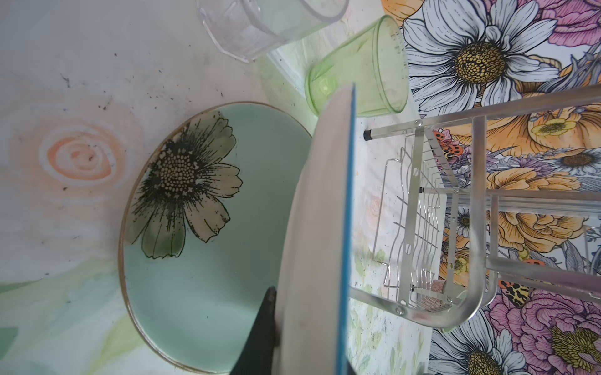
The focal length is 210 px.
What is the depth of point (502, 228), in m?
0.744
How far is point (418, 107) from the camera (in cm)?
59.7
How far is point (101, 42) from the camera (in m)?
0.124
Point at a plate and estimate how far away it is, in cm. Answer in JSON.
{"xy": [203, 227], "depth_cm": 14.9}
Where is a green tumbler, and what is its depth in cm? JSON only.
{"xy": [368, 61], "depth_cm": 18.2}
